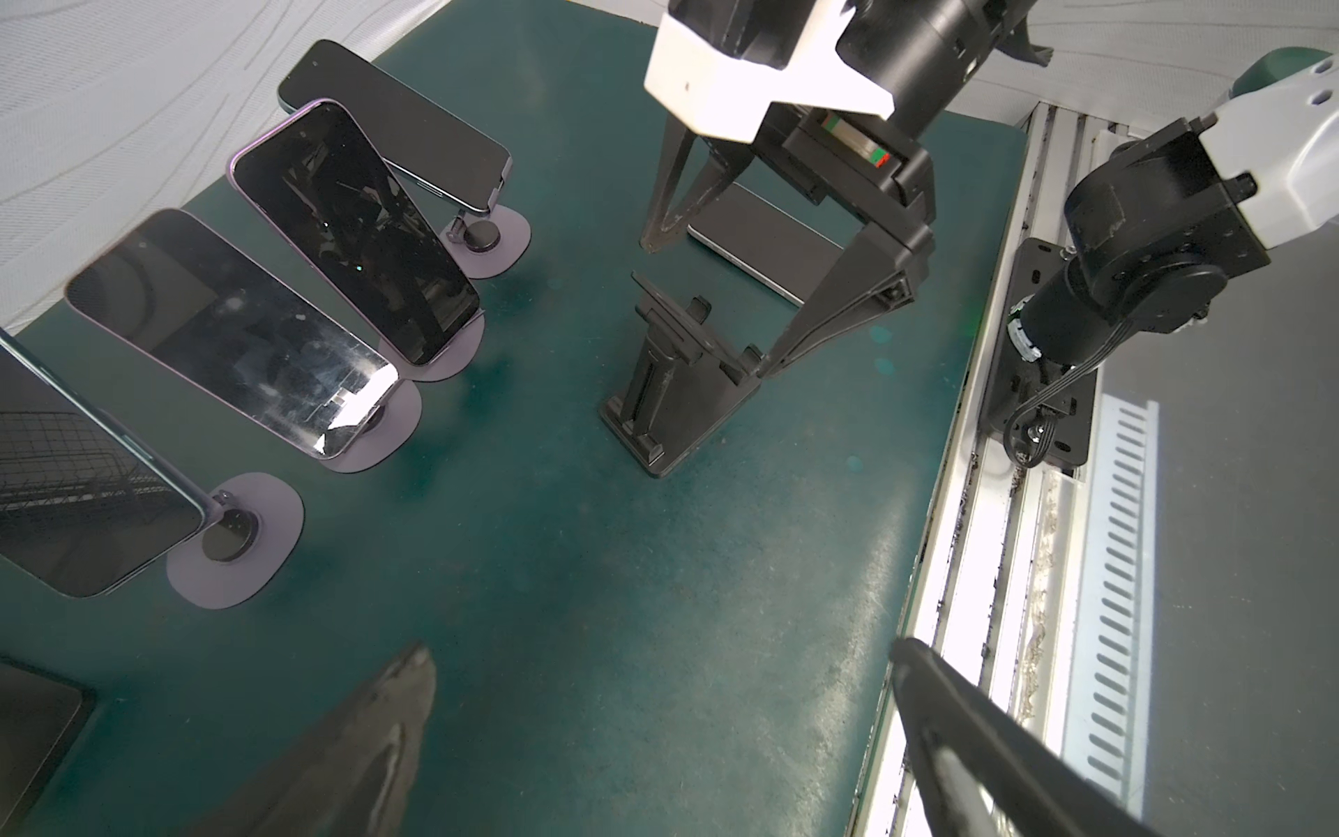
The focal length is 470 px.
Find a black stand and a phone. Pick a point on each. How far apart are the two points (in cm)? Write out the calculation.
Black stand: at (685, 350), depth ≈ 26.2 cm
Phone: at (314, 176), depth ≈ 25.8 cm
Difference in the image plane ≈ 22.3 cm
Depth difference = 26.2 - 25.8 = 0.4 cm
Total distance = sqrt(difference in the image plane^2 + depth difference^2) = sqrt(22.3^2 + 0.4^2) = 22.3 cm
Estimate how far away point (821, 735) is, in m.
0.273
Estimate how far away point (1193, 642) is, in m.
0.288
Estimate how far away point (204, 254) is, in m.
0.265
